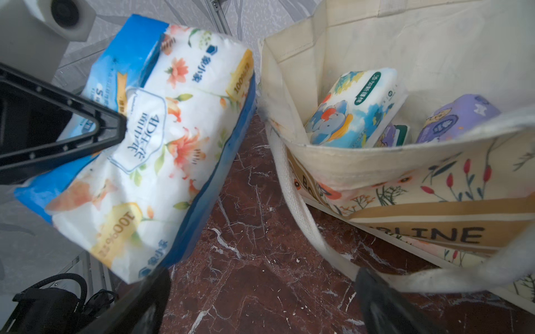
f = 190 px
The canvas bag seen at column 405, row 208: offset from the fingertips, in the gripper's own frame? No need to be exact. Shift 14 centimetres right, 3 centimetres down and 9 centimetres forward.
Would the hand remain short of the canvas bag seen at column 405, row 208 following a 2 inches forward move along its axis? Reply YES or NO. YES
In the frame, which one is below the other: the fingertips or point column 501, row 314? Point column 501, row 314 appears below the fingertips in the frame.
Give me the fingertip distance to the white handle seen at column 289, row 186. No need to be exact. Around 9 centimetres, I'd say.
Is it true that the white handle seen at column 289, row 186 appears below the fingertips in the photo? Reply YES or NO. NO.
